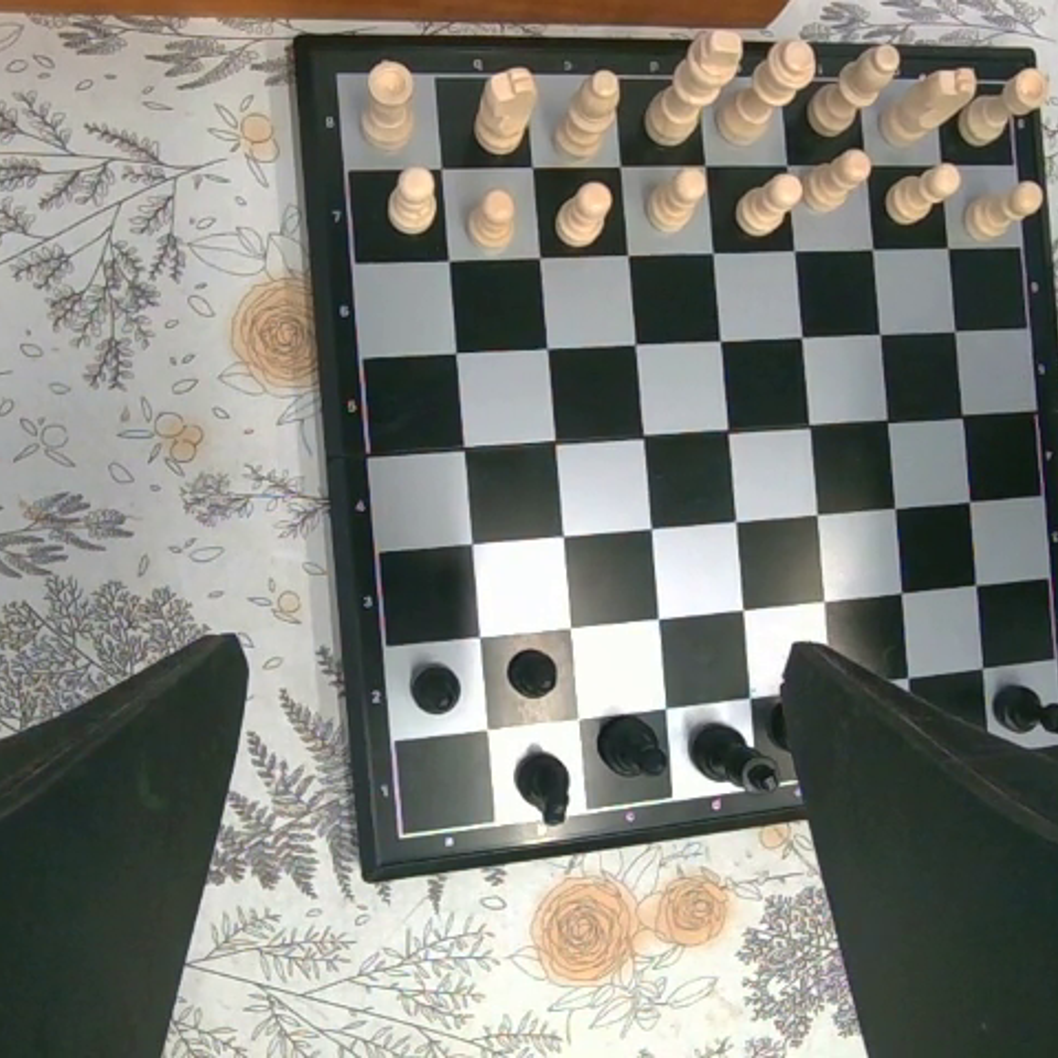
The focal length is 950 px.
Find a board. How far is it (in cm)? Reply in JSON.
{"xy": [699, 439], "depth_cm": 33.6}
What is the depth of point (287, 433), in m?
0.326
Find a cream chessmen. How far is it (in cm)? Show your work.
Location: (834, 104)
Edge pixels: (814, 128), (893, 49)
Apparent size = √((893 − 814)² + (128 − 49)²) = 112 px
Physical size ≈ 3.9 cm
Distance from the camera = focal length × physical size ÷ apparent size = 950 × 3.9 ÷ 112 = 33.1 cm
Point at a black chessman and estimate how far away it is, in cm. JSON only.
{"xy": [724, 759], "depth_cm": 32.1}
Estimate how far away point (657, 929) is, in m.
0.348
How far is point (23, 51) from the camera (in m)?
0.311
